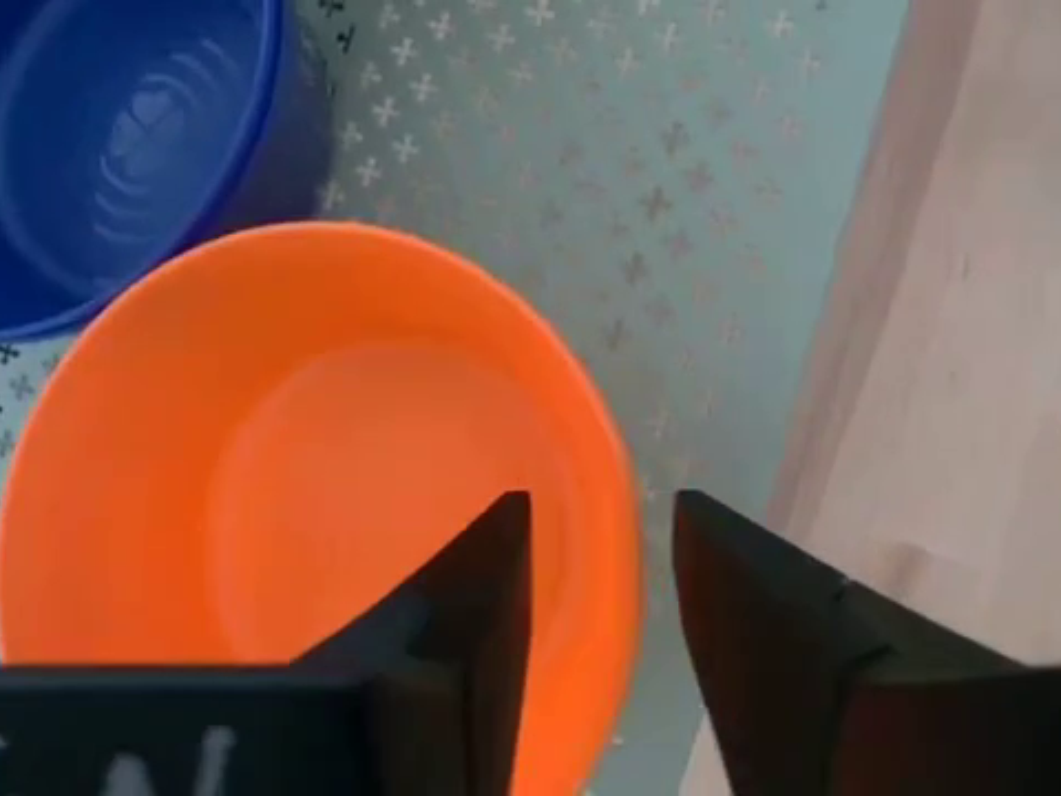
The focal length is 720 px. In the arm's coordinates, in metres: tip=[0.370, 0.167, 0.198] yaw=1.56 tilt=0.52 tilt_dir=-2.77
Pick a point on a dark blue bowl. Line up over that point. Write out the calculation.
Dark blue bowl: at (62, 153)
Spot straight below the gripper: (668, 512)
Gap right in the image ≈ -0.150 m
Gap up in the image ≈ 0.096 m
Image right, in the arm's axes = (cos(yaw), sin(yaw)) = (cos(1.56), sin(1.56)) = (0.011, 1.000)
Image up, in the arm's axes = (-sin(yaw), cos(yaw)) = (-1.000, 0.011)
Move = gap right × image right + gap up × image up = -0.150 × (0.011, 1.000) + 0.096 × (-1.000, 0.011) = (-0.098, -0.149) m
Target = tip + move = (0.370, 0.167) + (-0.098, -0.149) = (0.272, 0.018) m
Length of the move = √((-0.098)² + (-0.149)²) = 0.178 m
Lined up before the move (within 0.02 m)? 0.178 ≥ 0.02, so no
